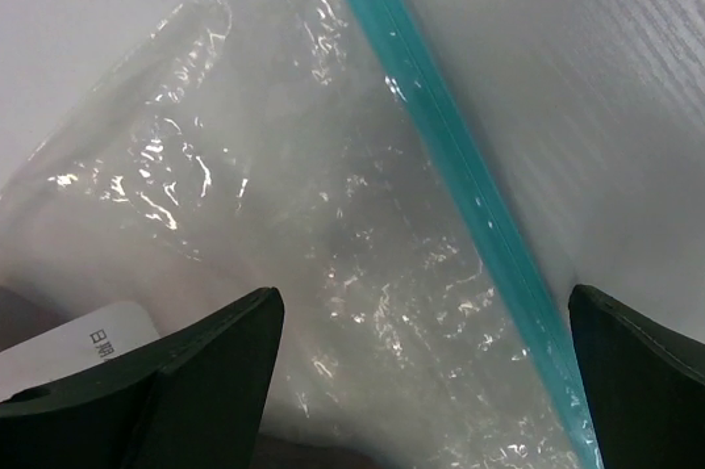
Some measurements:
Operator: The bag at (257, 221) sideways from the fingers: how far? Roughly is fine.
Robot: left by 2 inches
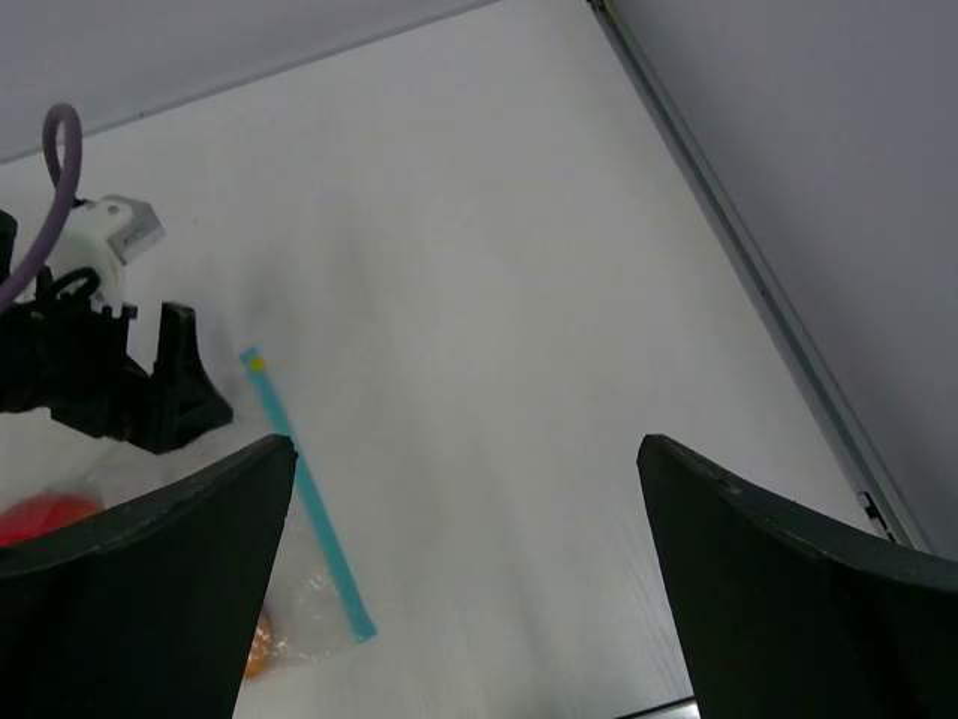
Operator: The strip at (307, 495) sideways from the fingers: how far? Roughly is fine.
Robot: left by 5 inches
